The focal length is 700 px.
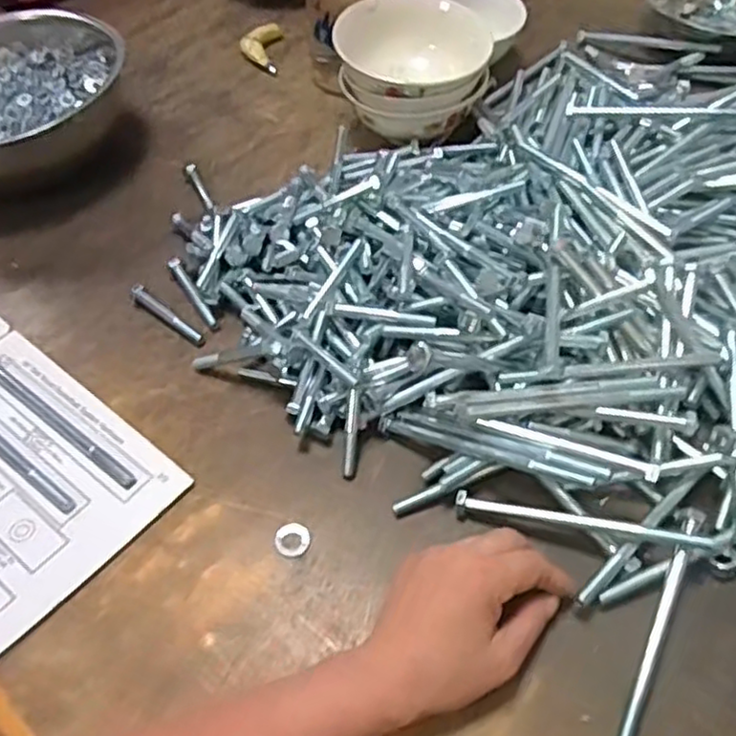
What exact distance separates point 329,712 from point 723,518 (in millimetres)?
277

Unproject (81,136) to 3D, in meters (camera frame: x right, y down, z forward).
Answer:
(-0.282, -0.226, 0.700)

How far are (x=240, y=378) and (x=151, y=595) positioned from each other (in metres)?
0.181

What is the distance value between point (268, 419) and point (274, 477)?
0.176 feet

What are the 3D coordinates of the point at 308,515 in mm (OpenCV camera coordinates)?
(-41, 102, 473)

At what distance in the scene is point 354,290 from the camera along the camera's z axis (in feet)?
1.823

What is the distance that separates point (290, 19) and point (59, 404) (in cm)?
63.9

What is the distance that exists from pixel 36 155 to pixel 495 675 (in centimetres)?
61.4

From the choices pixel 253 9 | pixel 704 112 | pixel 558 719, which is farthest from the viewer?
pixel 253 9

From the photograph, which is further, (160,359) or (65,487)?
(160,359)

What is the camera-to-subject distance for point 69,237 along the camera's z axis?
677 mm

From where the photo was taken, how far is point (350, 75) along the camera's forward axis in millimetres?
698

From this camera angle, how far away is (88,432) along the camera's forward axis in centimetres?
51.5

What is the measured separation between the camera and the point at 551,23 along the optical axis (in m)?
0.919

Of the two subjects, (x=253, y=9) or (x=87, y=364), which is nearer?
(x=87, y=364)

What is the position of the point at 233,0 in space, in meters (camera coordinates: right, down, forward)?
(-0.190, -0.514, 1.021)

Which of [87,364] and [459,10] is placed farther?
[459,10]

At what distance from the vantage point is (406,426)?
0.509m

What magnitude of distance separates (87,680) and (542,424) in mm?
330

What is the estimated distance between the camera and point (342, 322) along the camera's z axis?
0.542 m

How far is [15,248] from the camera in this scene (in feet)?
2.188

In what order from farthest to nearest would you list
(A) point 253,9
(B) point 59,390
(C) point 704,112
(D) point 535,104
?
(A) point 253,9 > (D) point 535,104 > (C) point 704,112 > (B) point 59,390

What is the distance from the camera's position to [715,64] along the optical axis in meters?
0.792
